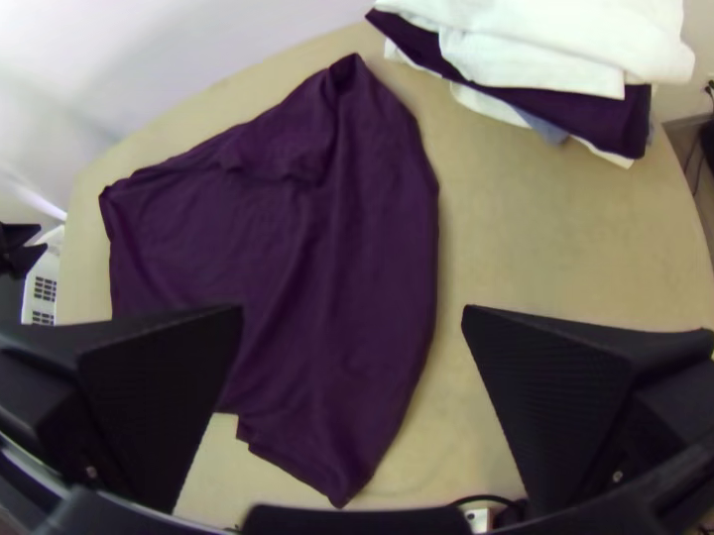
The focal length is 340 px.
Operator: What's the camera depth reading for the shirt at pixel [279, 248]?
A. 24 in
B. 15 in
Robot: B. 15 in
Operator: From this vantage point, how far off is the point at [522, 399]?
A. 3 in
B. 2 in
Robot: A. 3 in
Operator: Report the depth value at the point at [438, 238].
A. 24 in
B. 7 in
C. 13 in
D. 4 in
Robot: C. 13 in
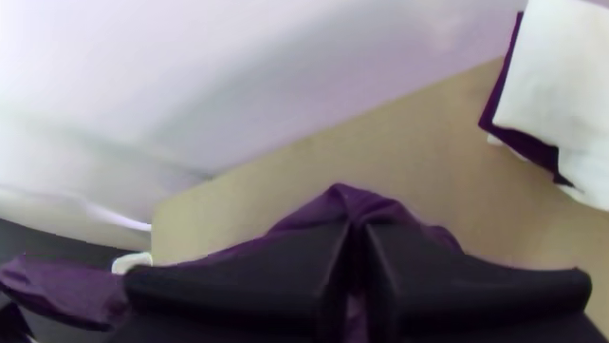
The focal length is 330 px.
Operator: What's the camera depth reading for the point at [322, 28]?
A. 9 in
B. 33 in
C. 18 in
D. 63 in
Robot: C. 18 in
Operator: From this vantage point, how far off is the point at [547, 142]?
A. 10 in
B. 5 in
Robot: A. 10 in
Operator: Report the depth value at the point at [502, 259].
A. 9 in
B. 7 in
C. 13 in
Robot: C. 13 in
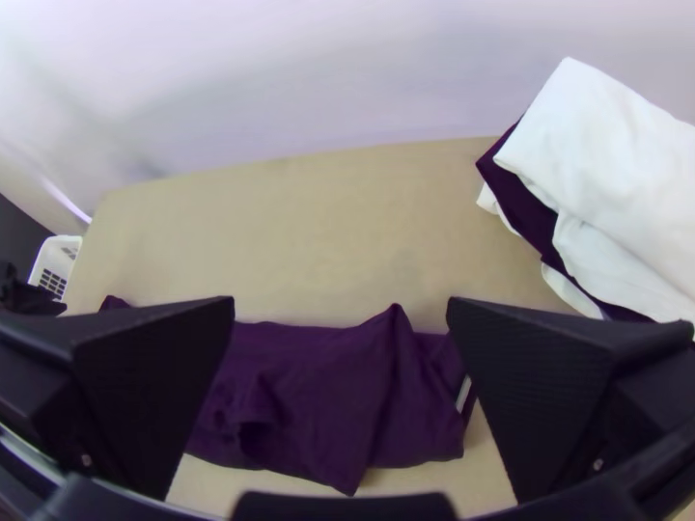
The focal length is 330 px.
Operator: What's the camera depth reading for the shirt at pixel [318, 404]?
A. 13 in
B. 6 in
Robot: A. 13 in
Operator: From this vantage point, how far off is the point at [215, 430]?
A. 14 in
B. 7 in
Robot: A. 14 in
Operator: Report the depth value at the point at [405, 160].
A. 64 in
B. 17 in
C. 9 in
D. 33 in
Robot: B. 17 in
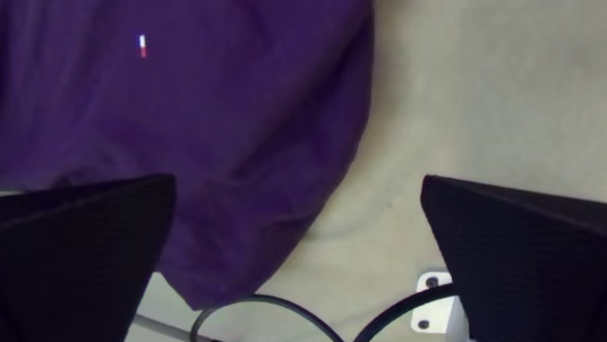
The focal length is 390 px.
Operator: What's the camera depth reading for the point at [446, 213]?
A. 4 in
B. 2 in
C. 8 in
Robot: A. 4 in
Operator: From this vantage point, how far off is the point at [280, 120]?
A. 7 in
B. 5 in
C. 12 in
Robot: A. 7 in
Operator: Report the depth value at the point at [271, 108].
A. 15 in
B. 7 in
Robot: B. 7 in
